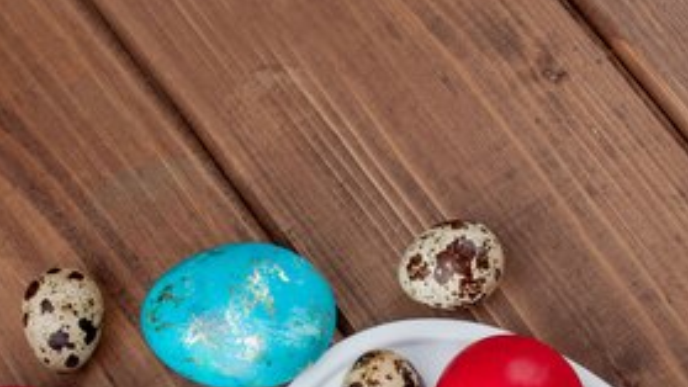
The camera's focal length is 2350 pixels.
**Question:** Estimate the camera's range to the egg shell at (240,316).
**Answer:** About 68.9 cm.

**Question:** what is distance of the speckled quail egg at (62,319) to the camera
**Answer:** About 72.1 cm.

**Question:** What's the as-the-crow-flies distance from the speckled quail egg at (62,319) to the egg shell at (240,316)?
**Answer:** About 6.5 cm.

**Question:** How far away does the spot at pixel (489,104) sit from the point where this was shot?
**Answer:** About 74.1 cm.

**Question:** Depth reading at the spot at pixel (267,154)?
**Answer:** About 74.4 cm.

